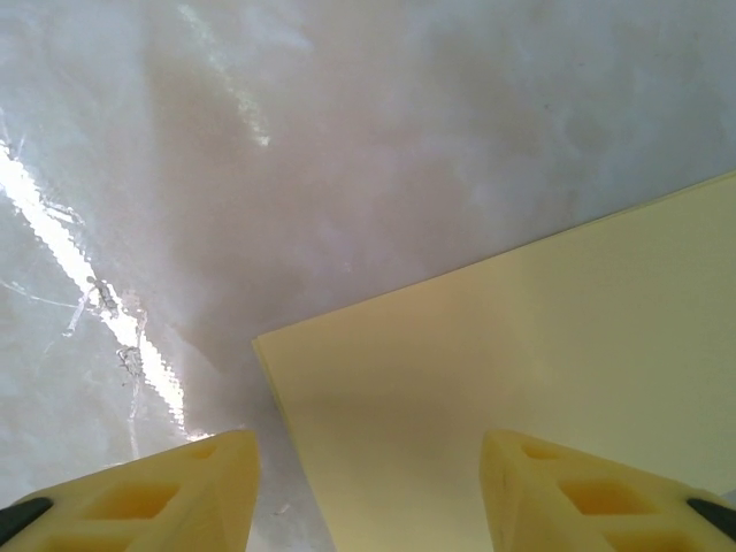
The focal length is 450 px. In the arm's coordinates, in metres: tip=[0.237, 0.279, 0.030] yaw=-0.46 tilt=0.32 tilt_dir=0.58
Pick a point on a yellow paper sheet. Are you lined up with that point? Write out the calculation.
Yellow paper sheet: pixel (589, 338)
Going straight down, the gripper lands at: (355, 403)
Error right in the image ≈ 0.064 m
Error up in the image ≈ 0.014 m
Image right, in the arm's axes = (cos(yaw), sin(yaw)) = (cos(-0.46), sin(-0.46)) = (0.896, -0.444)
Image up, in the arm's axes = (-sin(yaw), cos(yaw)) = (0.444, 0.896)
Move = error right * image right + error up * image up = 0.064 * (0.896, -0.444) + 0.014 * (0.444, 0.896) = (0.064, -0.016) m
Target = tip + move = (0.237, 0.279) + (0.064, -0.016) = (0.301, 0.263) m
Distance to move = sqrt(0.064^2 + (-0.016)^2) = 0.066 m
Lined up (within 0.02 m)? 0.066 >= 0.02, so no
